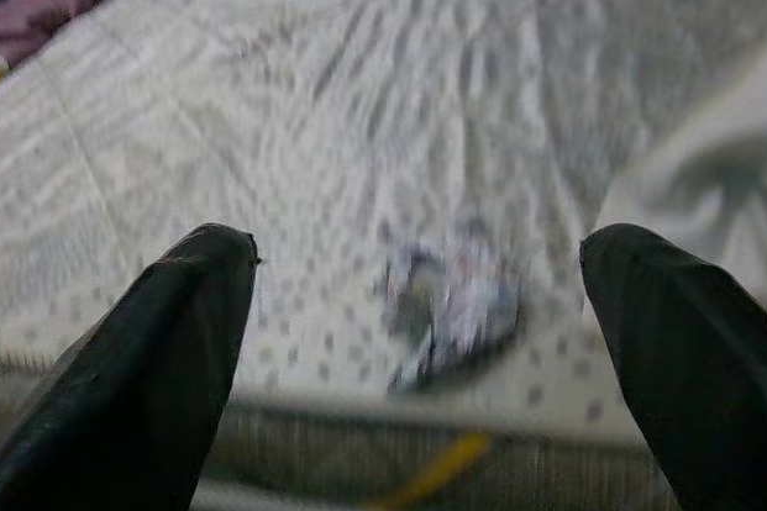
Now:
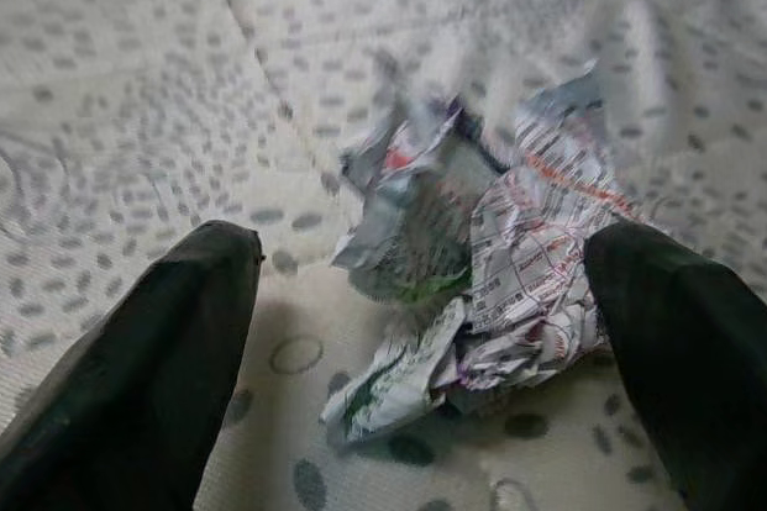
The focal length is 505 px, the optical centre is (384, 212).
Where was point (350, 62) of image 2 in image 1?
[307, 201]
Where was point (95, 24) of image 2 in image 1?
[177, 213]
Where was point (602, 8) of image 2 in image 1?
[437, 126]
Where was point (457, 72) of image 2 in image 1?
[360, 192]
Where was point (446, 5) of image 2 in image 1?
[352, 149]
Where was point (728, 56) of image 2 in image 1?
[501, 141]
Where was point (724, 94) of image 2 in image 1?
[494, 167]
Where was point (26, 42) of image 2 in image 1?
[150, 233]
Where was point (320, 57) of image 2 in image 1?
[292, 202]
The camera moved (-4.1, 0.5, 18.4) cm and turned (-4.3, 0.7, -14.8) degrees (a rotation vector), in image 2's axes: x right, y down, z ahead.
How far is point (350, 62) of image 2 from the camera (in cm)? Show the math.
In image 1: (307, 201)
Lens distortion: small
Corrected for the turn = (307, 201) rotated by (4.3, -0.7, 14.8) degrees = (311, 143)
Shift in y = 143 - 62 = 81 px
Pixels from centre = 143 - 212 = -69 px
Depth = (focal length * move down - pixels from centre * move ahead) / shift = (505 * 0.5 - (-69) * 18.4) / 81 = (252.5 - (-1269.6)) / 81 = 1522.1 / 81 = 18.8 cm
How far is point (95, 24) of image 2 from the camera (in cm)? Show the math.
In image 1: (177, 213)
Lens distortion: small
Corrected for the turn = (177, 213) rotated by (4.3, -0.7, 14.8) degrees = (180, 121)
Shift in y = 121 - 24 = 97 px
Pixels from centre = 121 - 212 = -91 px
Depth = (focal length * move down - pixels from centre * move ahead) / shift = (505 * 0.5 - (-91) * 18.4) / 97 = (252.5 - (-1674.4)) / 97 = 1926.9 / 97 = 19.9 cm
